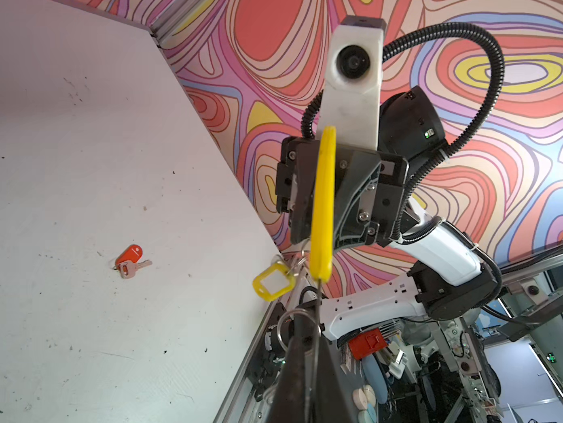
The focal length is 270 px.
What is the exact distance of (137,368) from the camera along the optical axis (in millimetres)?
393

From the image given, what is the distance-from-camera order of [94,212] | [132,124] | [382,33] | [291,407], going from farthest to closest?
1. [132,124]
2. [94,212]
3. [382,33]
4. [291,407]

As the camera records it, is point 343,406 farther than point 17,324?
No

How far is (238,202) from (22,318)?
0.471m

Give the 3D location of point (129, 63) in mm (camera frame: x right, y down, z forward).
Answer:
(-332, -307, 621)

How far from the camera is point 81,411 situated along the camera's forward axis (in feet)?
1.089

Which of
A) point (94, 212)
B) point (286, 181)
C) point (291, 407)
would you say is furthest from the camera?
point (94, 212)

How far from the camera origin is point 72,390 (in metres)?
0.333

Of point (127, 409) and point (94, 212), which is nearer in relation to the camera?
point (127, 409)

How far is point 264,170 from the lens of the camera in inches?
32.83

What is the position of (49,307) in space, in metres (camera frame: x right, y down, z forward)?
(-0.265, 0.102, 0.345)

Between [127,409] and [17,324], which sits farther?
[127,409]

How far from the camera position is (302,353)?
8.5cm

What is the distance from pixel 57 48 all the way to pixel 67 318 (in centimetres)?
42.0

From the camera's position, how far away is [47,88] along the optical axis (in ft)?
1.463

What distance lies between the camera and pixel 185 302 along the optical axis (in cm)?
49.3

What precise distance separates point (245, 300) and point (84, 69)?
1.686 feet

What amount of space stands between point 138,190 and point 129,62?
30.6 cm

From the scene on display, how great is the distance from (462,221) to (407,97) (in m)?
0.606

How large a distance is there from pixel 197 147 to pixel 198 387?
0.482 metres

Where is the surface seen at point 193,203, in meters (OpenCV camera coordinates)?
(-0.187, -0.018, 0.609)

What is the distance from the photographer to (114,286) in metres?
0.410

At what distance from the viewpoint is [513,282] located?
69.6cm
